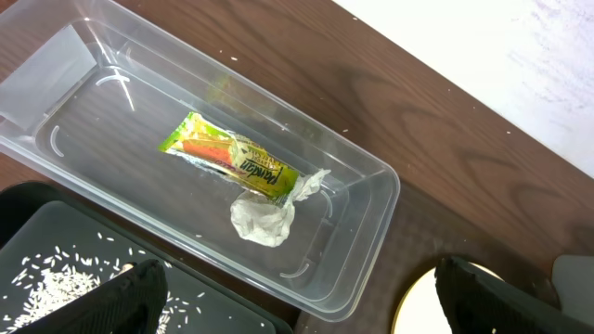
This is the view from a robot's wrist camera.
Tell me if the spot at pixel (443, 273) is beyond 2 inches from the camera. Yes
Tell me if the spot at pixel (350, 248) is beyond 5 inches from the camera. Yes
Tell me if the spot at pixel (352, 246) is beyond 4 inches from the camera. Yes
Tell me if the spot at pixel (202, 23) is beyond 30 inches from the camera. No
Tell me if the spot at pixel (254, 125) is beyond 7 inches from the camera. Yes
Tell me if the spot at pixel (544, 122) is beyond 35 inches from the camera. No
